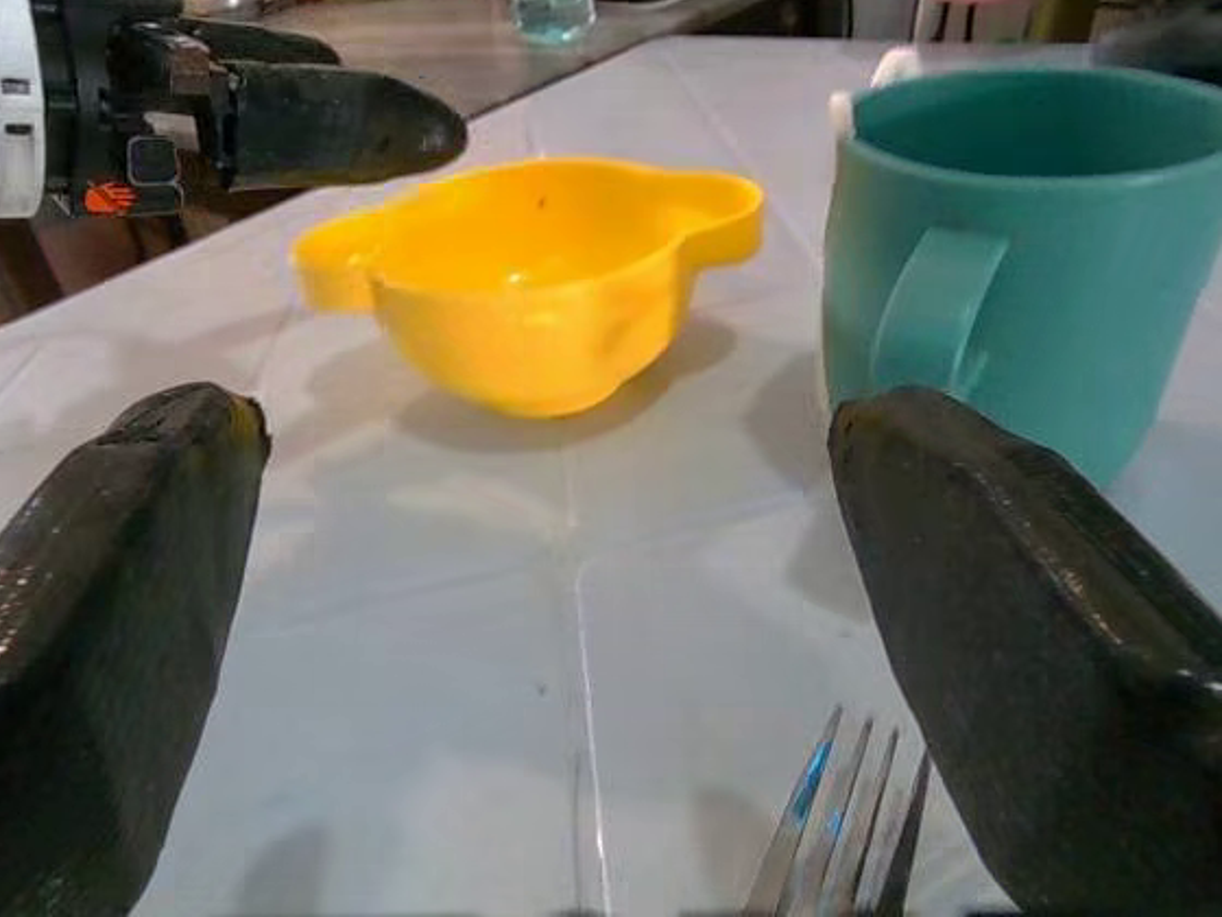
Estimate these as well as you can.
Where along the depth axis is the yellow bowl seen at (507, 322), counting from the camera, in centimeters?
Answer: 23.7 centimeters
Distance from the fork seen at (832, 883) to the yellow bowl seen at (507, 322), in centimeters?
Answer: 14.6 centimeters
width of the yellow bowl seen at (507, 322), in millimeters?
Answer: 116 millimeters
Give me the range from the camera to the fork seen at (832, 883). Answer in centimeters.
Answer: 15.3 centimeters
